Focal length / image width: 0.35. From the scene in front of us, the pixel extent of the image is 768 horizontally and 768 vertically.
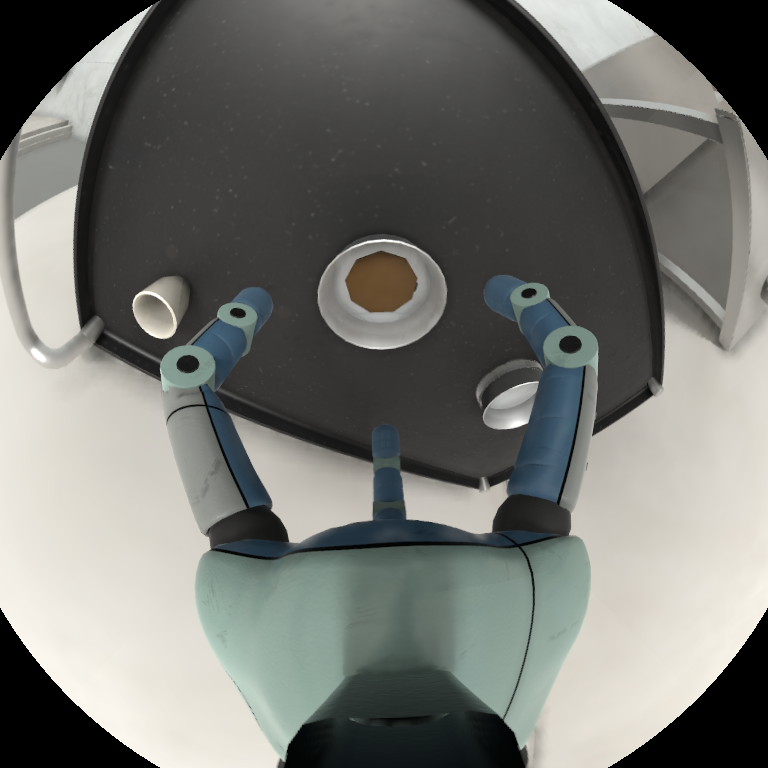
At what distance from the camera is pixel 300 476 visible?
0.340 metres

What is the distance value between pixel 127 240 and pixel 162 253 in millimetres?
44

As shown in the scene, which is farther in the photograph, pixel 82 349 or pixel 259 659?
pixel 82 349

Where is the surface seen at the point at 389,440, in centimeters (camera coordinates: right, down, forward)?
(0.3, 3.6, 16.6)

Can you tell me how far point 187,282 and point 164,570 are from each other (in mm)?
282

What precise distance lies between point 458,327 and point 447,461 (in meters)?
0.295

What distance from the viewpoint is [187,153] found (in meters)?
0.097

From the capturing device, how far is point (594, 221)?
144 mm

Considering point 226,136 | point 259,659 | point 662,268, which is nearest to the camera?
point 259,659

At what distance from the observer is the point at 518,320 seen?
0.096 meters

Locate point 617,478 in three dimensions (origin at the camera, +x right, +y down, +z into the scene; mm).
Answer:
(586, 237, 462)

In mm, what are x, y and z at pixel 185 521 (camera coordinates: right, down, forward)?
(-214, 148, 206)

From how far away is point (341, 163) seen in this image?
0.414 feet

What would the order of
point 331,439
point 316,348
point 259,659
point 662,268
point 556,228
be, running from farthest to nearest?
1. point 662,268
2. point 331,439
3. point 316,348
4. point 556,228
5. point 259,659

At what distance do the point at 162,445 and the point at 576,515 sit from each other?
85.2cm

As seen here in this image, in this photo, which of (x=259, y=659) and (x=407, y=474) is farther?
(x=407, y=474)

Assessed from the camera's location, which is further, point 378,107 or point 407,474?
point 407,474

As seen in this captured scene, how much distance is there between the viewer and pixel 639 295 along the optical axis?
19.2 cm

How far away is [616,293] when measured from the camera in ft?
0.639

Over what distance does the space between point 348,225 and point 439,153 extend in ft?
0.261

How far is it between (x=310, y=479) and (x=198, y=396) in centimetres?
32.2

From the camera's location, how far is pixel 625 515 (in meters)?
0.403

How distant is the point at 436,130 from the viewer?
11.0 cm
